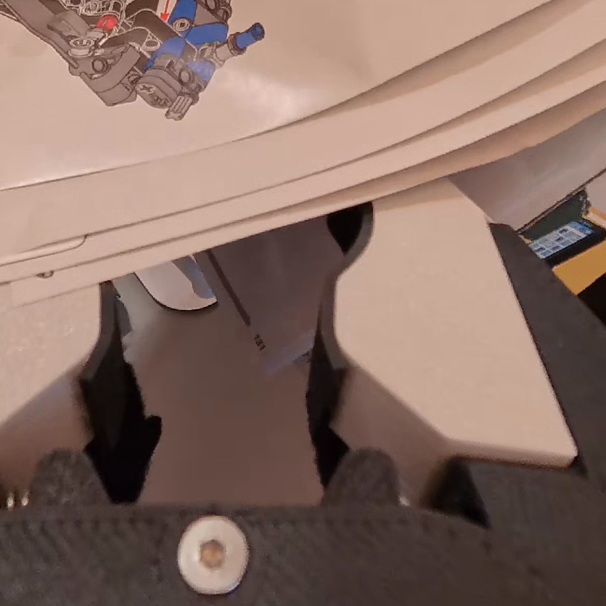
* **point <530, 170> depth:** 136mm
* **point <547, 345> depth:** 81mm
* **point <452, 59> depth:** 107mm
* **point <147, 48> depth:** 117mm
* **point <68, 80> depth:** 117mm
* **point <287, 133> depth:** 105mm
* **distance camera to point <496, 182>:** 136mm
